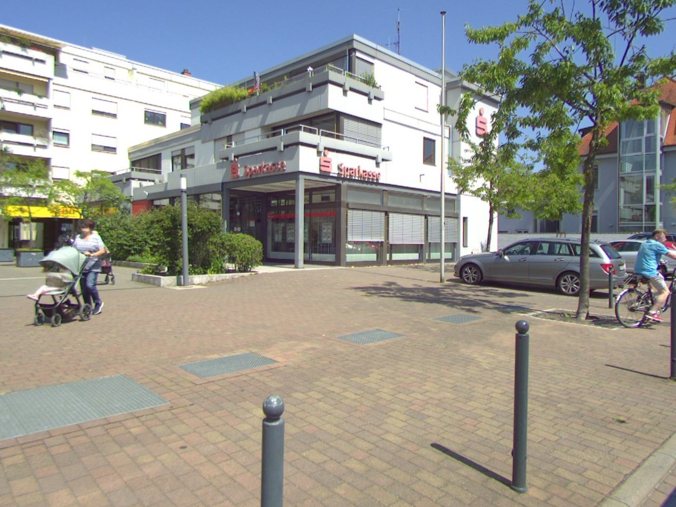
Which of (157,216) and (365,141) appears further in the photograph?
(365,141)

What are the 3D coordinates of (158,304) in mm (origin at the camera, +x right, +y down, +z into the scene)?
(-3436, 942, 9063)

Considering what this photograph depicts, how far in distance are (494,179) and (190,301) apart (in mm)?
12020

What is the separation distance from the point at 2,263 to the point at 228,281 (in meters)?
18.5

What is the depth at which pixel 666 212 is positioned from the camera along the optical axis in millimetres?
31084

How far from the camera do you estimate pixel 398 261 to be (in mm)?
22014

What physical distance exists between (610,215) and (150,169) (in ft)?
100.0

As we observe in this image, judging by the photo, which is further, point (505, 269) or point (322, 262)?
point (322, 262)

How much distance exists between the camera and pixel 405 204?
73.1 ft

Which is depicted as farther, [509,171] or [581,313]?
[509,171]

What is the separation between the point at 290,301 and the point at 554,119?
6.59 meters

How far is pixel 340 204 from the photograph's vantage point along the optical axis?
755 inches

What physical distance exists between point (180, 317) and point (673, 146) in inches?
1318

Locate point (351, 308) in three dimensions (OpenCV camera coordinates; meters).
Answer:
(0.27, 1.03, 9.51)

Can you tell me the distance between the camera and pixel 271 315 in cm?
827

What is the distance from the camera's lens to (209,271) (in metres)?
14.8

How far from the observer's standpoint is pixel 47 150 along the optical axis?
32046mm

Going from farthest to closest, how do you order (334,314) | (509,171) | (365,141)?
(365,141)
(509,171)
(334,314)

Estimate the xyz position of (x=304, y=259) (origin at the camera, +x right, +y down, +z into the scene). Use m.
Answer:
(-1.46, 0.25, 20.75)

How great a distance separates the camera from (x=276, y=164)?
18157 mm

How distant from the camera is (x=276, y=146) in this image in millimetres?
18196

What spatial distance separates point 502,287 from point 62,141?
1323 inches

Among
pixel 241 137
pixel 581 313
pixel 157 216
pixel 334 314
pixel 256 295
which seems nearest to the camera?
pixel 334 314
